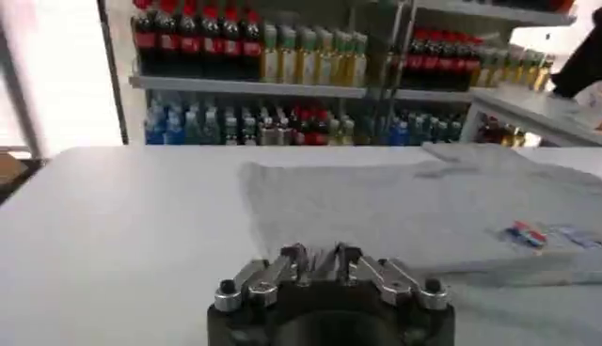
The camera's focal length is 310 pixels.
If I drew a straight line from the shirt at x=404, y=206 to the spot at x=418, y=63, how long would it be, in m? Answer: About 1.11 meters
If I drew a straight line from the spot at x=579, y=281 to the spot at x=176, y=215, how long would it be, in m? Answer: About 0.41 meters
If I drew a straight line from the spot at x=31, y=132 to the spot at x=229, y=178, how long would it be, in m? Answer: About 1.79 meters
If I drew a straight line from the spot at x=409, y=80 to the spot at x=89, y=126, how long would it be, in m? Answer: About 1.68 meters
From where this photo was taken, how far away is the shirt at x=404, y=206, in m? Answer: About 0.39 meters
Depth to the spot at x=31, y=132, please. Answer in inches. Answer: About 63 inches
